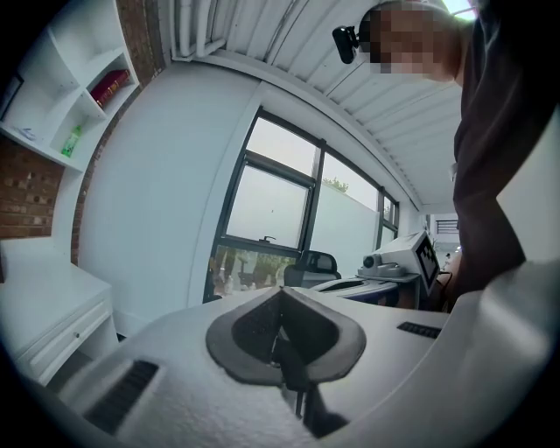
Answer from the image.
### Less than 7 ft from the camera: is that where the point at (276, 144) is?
yep

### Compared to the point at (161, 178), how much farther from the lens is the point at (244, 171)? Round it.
2 ft

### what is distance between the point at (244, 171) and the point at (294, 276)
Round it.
4 ft

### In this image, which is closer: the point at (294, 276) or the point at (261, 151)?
the point at (294, 276)

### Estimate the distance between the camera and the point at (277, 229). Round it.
5 ft

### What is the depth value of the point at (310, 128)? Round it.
5 ft

